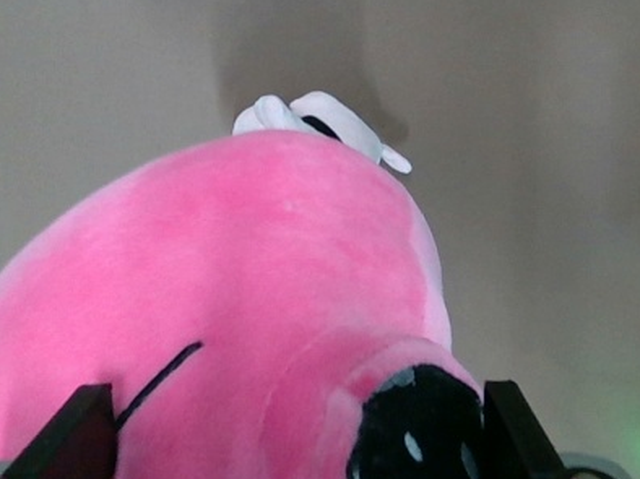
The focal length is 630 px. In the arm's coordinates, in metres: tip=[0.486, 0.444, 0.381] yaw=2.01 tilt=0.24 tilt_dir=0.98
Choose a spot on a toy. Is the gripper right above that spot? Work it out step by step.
Toy: pixel (207, 293)
Where the gripper would land: (298, 393)
Error right in the image ≈ -0.022 m
Error up in the image ≈ 0.026 m
Image right, in the arm's axes = (cos(yaw), sin(yaw)) = (cos(2.01), sin(2.01)) = (-0.425, 0.905)
Image up, in the arm's axes = (-sin(yaw), cos(yaw)) = (-0.905, -0.425)
Move = error right × image right + error up × image up = -0.022 × (-0.425, 0.905) + 0.026 × (-0.905, -0.425) = (-0.014, -0.031) m
New position = tip + move = (0.486, 0.444) + (-0.014, -0.031) = (0.472, 0.413) m
Length of the move = √((-0.014)² + (-0.031)²) = 0.034 m
Lined up (within 0.02 m)? 0.034 ≥ 0.02, so no
